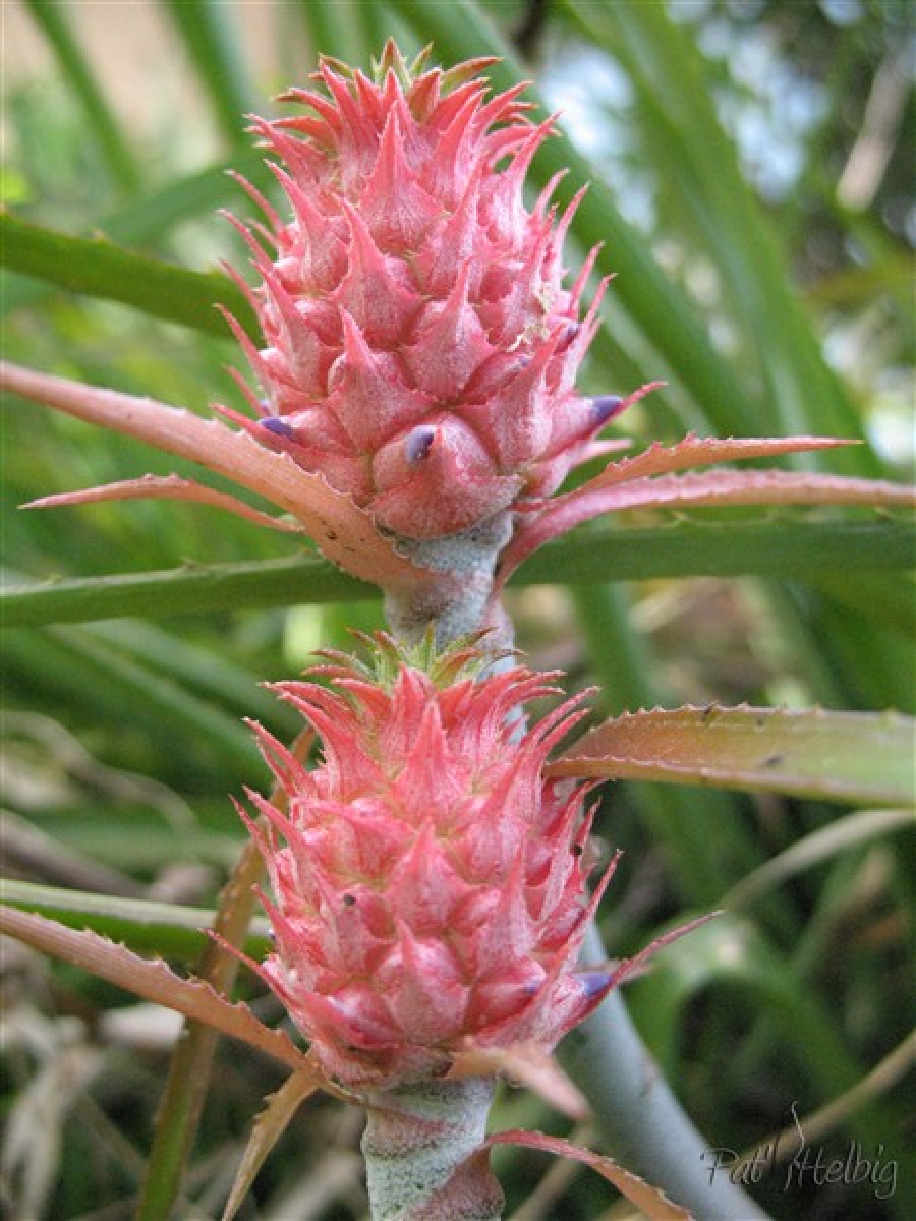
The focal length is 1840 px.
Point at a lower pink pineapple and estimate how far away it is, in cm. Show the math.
Position in the image: (426, 904)
Edge pixels: (418, 648), (438, 1217)
Size in pixels = sqrt((438 - 418)^2 + (1217 - 648)^2) = 569 px
Physical size ≈ 8.4 cm
Depth = focal length * physical size / size in pixels = 1840 * 8.4 / 569 = 27.2 cm
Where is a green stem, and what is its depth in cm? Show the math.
Position in the image: (646, 1112)
Edge pixels: (583, 949), (717, 1219)
Size in pixels = sqrt((717 - 583)^2 + (1219 - 949)^2) = 301 px
Physical size ≈ 5.5 cm
Depth = focal length * physical size / size in pixels = 1840 * 5.5 / 301 = 33.6 cm
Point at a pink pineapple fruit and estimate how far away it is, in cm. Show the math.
Position in the image: (418, 300)
Edge pixels: (385, 47), (454, 532)
Size in pixels = sqrt((454 - 385)^2 + (532 - 47)^2) = 490 px
Physical size ≈ 7.8 cm
Depth = focal length * physical size / size in pixels = 1840 * 7.8 / 490 = 29.3 cm
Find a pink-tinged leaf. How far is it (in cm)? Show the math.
Position in the image: (703, 456)
Edge pixels: (570, 493), (855, 442)
Size in pixels = sqrt((855 - 570)^2 + (493 - 442)^2) = 290 px
Physical size ≈ 4.8 cm
Depth = focal length * physical size / size in pixels = 1840 * 4.8 / 290 = 30.5 cm
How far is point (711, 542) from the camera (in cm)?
38.0
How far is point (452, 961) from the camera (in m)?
0.26
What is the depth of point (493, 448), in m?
0.29
